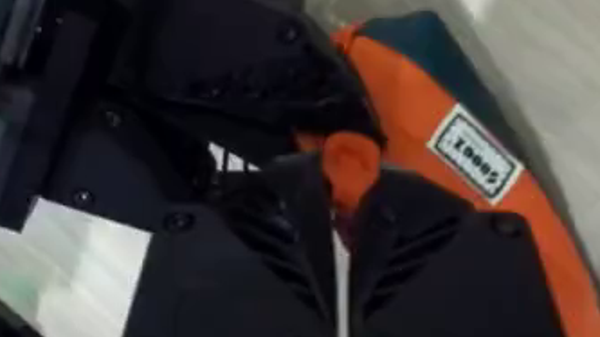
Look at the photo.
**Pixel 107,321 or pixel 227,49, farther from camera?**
Pixel 107,321.

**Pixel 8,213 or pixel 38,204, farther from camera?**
Pixel 38,204.

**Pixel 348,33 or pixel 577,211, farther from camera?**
Pixel 577,211.

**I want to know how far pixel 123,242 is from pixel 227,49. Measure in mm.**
~251 mm.

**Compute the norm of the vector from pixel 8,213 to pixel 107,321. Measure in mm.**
~266 mm.

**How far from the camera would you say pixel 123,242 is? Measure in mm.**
~409 mm.

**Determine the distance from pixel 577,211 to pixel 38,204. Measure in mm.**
~312 mm.

